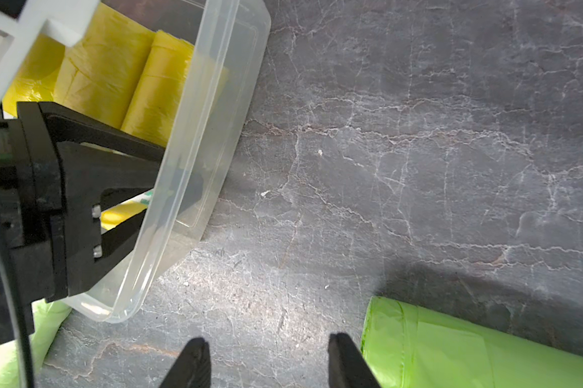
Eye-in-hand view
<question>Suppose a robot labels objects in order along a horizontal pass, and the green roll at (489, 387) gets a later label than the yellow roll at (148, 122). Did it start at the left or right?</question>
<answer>left</answer>
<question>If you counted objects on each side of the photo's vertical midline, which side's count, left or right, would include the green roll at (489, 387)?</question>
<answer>right</answer>
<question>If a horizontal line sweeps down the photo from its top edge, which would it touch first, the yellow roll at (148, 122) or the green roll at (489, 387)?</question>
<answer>the yellow roll</answer>
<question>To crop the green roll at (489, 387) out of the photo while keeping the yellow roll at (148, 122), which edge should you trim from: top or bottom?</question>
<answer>bottom</answer>
